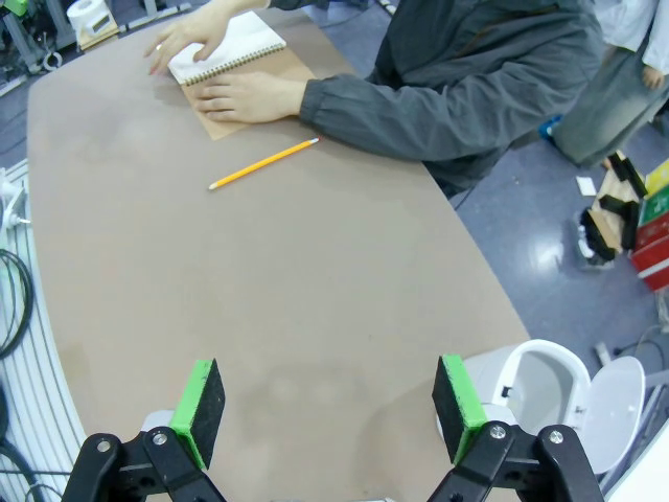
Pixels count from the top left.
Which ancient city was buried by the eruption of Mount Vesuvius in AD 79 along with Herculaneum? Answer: Pompeii was buried by that eruption.
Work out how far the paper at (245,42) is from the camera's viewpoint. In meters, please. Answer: Around 0.612 meters.
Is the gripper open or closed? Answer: The gripper is open, with a wide gap between its two jaws.
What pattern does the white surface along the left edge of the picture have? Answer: Parallel ridges or lines
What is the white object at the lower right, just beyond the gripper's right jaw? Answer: It is a small white bin with its round lid open.
